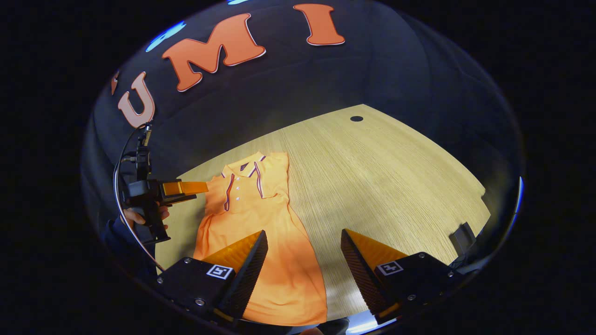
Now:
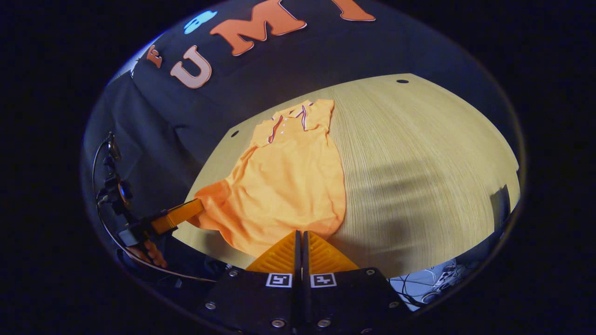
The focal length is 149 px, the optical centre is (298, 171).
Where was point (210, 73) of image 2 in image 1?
[153, 111]
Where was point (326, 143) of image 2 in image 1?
[289, 217]
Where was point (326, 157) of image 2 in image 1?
[294, 236]
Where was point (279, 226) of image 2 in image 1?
[272, 302]
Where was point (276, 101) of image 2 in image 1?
[224, 147]
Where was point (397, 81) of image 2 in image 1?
[352, 118]
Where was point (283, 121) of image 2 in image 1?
[236, 182]
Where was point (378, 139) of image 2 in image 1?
[343, 210]
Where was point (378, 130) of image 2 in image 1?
[341, 198]
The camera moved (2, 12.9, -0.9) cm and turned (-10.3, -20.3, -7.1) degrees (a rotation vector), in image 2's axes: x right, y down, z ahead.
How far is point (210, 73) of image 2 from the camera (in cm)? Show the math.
Same point in image 1: (153, 111)
Lens distortion: too large to triangulate
Depth by eye ≈ 47.1 cm
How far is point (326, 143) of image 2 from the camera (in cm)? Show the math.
Same point in image 1: (289, 217)
Lens distortion: too large to triangulate
Depth by eye ≈ 31.1 cm
